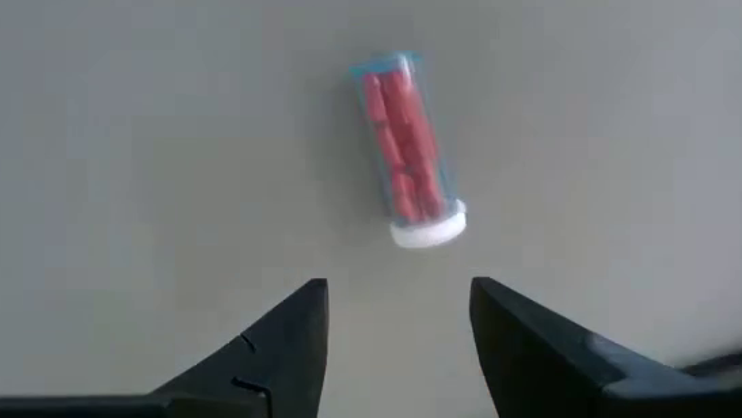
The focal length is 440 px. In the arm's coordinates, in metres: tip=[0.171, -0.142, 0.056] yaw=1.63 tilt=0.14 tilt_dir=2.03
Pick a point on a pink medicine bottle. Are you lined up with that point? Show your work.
Pink medicine bottle: at (403, 145)
Going straight down, the gripper lands at: (370, 227)
Offset right in the image ~ 0.009 m
Offset up in the image ~ 0.034 m
Image right, in the arm's axes = (cos(yaw), sin(yaw)) = (cos(1.63), sin(1.63)) = (-0.059, 0.998)
Image up, in the arm's axes = (-sin(yaw), cos(yaw)) = (-0.998, -0.059)
Move = offset right * image right + offset up * image up = 0.009 * (-0.059, 0.998) + 0.034 * (-0.998, -0.059) = (-0.034, 0.007) m
Target = tip + move = (0.171, -0.142) + (-0.034, 0.007) = (0.137, -0.135) m
Distance to move = sqrt((-0.034)**2 + 0.007**2) = 0.035 m
Lined up (within 0.02 m)? 0.035 >= 0.02, so no
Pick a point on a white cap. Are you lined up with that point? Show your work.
White cap: at (427, 230)
Going straight down, the gripper lands at: (370, 227)
Offset right in the image ~ 0.017 m
Offset up in the image ~ 0.006 m
Image right, in the arm's axes = (cos(yaw), sin(yaw)) = (cos(1.63), sin(1.63)) = (-0.059, 0.998)
Image up, in the arm's axes = (-sin(yaw), cos(yaw)) = (-0.998, -0.059)
Move = offset right * image right + offset up * image up = 0.017 * (-0.059, 0.998) + 0.006 * (-0.998, -0.059) = (-0.007, 0.017) m
Target = tip + move = (0.171, -0.142) + (-0.007, 0.017) = (0.164, -0.125) m
Distance to move = sqrt((-0.007)**2 + 0.017**2) = 0.018 m
Lined up (within 0.02 m)? 0.018 < 0.02, so yes
